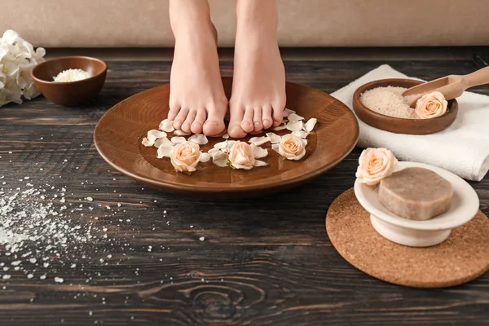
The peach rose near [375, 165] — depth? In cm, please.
98.1 centimetres.
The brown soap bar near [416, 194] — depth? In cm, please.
94.7 centimetres.
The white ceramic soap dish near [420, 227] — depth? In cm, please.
93.0 centimetres.
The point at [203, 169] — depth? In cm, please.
109.2 centimetres.
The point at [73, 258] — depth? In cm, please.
99.6 centimetres.
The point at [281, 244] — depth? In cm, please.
101.4 centimetres.
